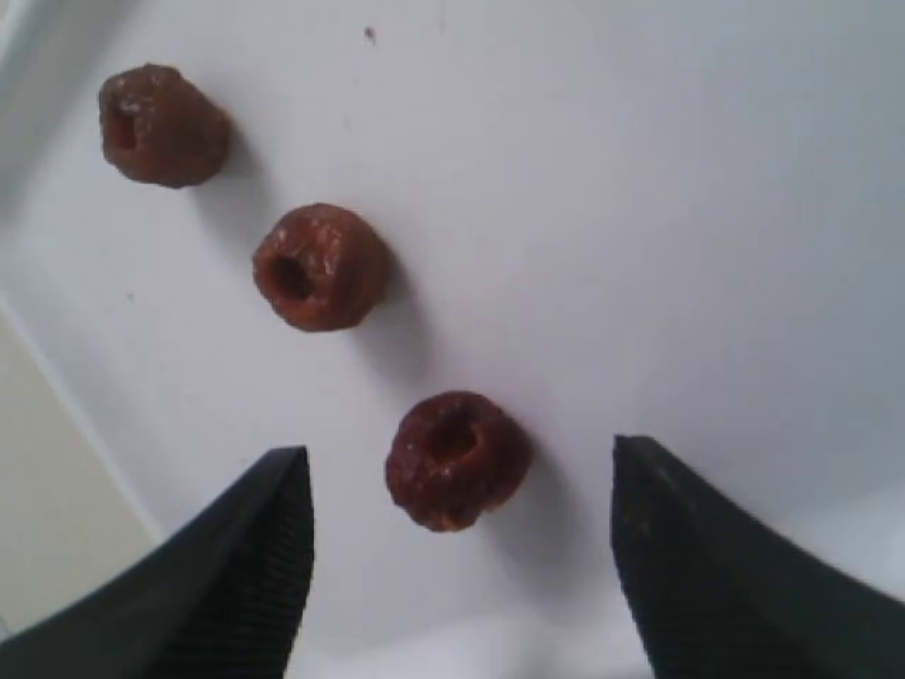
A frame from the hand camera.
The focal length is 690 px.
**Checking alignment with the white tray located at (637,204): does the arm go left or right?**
right

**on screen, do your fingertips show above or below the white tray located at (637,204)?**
below

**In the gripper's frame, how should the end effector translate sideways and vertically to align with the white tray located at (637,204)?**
right 3.0 cm; up 4.7 cm

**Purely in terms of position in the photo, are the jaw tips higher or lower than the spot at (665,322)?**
lower

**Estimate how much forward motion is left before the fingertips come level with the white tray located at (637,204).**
1.5 cm

